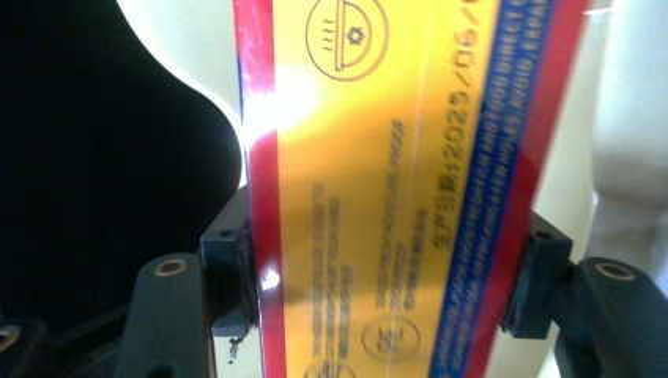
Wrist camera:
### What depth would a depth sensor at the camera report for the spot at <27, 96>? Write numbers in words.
six hundred forty-five millimetres

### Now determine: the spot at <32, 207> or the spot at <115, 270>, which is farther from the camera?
the spot at <115, 270>

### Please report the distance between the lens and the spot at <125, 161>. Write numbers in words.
seven hundred forty-three millimetres

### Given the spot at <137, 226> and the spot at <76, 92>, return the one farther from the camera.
the spot at <137, 226>

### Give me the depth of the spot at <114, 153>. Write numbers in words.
seven hundred thirty-four millimetres

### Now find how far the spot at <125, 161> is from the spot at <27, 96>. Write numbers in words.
one hundred ninety-six millimetres

